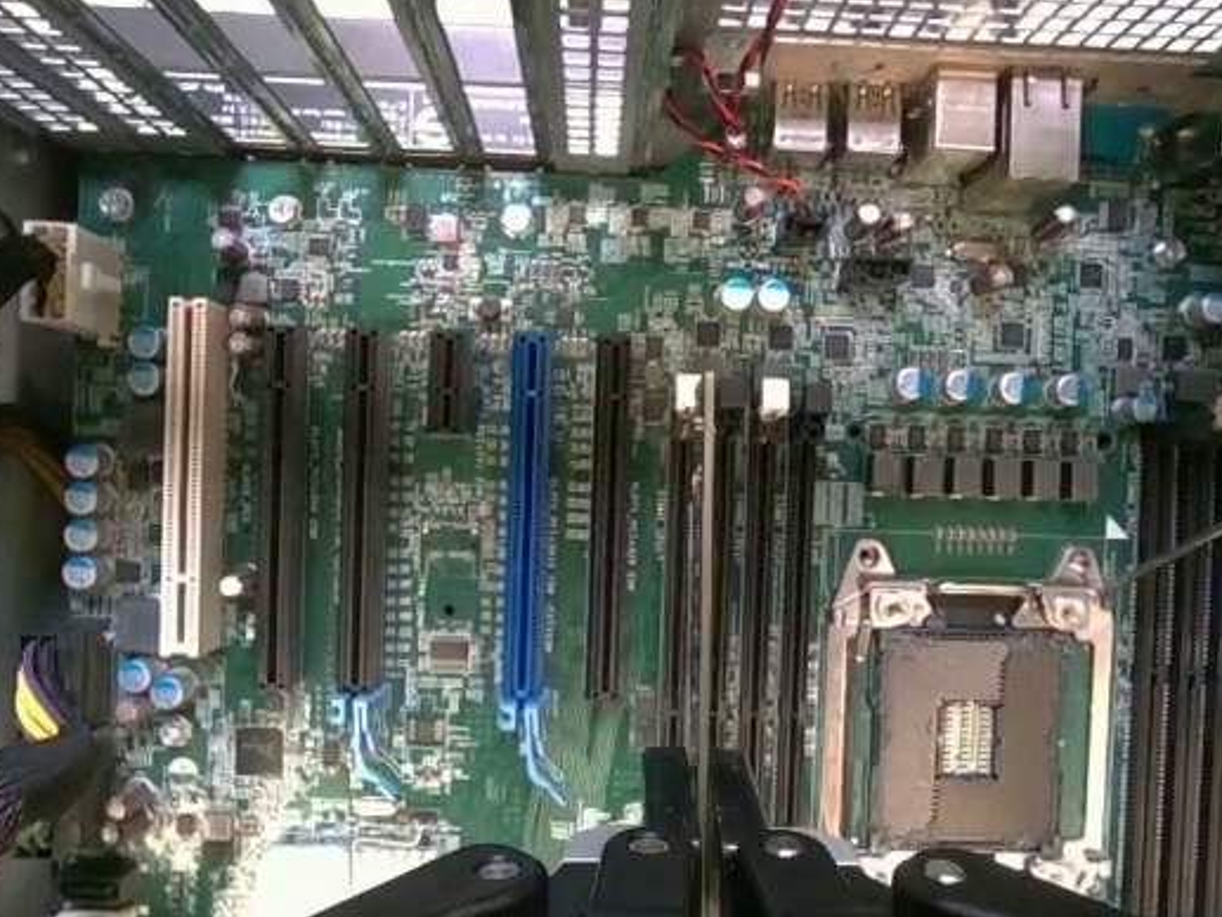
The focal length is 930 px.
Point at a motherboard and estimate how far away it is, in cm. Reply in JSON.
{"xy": [577, 268], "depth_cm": 23.8}
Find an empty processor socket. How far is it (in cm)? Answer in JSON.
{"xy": [972, 719], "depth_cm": 24.2}
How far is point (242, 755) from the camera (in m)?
0.236
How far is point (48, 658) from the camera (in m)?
0.207
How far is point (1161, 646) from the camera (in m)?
0.243
